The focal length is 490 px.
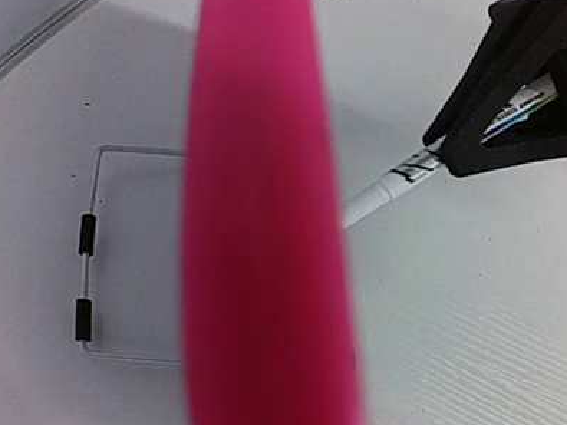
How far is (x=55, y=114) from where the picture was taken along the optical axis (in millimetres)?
383

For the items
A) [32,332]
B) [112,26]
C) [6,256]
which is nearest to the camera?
[32,332]

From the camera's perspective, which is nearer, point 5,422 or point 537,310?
point 5,422

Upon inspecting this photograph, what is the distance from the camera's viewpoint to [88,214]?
33.3cm

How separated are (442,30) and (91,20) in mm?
373

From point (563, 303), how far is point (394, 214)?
15.8cm

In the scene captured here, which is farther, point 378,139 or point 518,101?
point 378,139

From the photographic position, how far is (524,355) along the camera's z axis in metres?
0.316

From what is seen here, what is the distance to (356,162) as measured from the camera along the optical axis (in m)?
0.386

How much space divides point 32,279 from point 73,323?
47 millimetres

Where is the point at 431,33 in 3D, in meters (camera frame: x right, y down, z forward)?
(0.156, -0.195, 0.488)

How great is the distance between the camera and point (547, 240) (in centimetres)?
36.9

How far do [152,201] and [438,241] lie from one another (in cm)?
21.6

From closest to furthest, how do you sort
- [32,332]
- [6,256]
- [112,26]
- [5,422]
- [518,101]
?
[518,101]
[5,422]
[32,332]
[6,256]
[112,26]

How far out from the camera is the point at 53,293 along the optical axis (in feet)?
1.011

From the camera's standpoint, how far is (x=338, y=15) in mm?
482

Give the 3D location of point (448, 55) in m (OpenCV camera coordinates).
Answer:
(0.169, -0.166, 0.472)

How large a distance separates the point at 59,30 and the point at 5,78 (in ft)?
0.246

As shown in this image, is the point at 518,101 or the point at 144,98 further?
the point at 144,98

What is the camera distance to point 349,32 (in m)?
0.469

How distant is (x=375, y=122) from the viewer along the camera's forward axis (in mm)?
411

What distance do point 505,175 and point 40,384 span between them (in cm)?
40.0

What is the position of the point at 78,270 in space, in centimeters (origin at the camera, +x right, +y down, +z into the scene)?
(-14.3, 3.9, 31.8)
